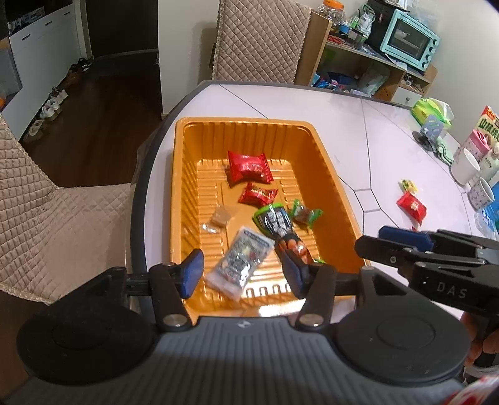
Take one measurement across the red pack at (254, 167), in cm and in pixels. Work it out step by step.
Actual size ~ 6.0 cm
Opposite edges: (229, 167), (269, 167)
Size in the image = 269 - 229 = 40 px
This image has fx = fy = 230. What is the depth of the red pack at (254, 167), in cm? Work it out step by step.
Distance = focal length * actual size / size in the image = 230 * 6.0 / 40 = 34.5 cm
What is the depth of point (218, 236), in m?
0.297
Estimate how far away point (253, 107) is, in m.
0.482
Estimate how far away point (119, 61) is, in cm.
208.1
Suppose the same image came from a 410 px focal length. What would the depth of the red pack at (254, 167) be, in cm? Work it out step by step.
Distance = focal length * actual size / size in the image = 410 * 6.0 / 40 = 61.5 cm
